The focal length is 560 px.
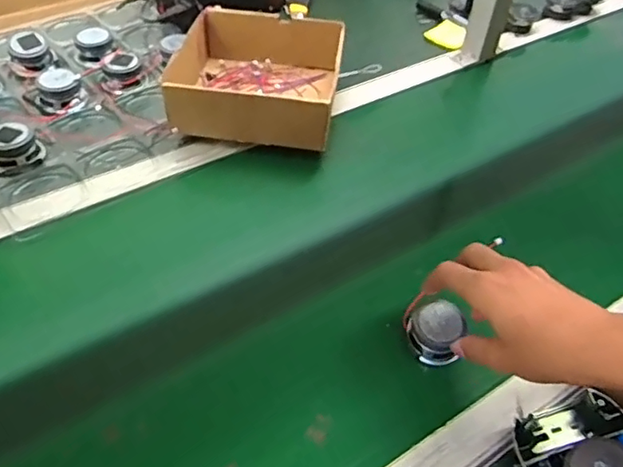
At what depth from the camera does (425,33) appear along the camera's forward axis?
3.011ft

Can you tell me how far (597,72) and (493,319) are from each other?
1289 mm

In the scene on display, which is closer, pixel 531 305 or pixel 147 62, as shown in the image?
pixel 531 305

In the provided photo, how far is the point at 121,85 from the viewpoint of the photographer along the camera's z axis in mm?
768

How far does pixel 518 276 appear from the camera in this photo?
1.302 feet

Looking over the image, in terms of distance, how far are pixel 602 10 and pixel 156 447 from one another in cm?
101.5

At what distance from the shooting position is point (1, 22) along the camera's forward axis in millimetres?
1647

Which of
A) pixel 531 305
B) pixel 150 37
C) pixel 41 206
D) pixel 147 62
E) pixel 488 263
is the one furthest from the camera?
pixel 150 37

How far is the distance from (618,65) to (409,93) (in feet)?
2.85

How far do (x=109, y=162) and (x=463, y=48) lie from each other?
55.1 cm

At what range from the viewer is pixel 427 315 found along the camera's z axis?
1.655 feet

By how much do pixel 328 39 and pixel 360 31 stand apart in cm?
18.9

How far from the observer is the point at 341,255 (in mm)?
923

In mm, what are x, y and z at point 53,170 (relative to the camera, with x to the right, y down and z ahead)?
(-297, -73, 639)

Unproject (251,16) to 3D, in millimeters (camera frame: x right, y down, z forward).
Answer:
(-83, -301, 772)

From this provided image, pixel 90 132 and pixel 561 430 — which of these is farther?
pixel 90 132

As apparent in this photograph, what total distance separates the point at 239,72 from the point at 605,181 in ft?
1.66

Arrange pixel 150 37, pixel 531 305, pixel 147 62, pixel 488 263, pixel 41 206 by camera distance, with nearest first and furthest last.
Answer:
pixel 531 305
pixel 488 263
pixel 41 206
pixel 147 62
pixel 150 37

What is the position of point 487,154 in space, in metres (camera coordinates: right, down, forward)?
(0.289, -0.130, 0.915)

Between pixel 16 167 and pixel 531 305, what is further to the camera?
pixel 16 167

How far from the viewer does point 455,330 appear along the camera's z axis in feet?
1.63

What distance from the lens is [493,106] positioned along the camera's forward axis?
904 millimetres

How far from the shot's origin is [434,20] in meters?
0.93
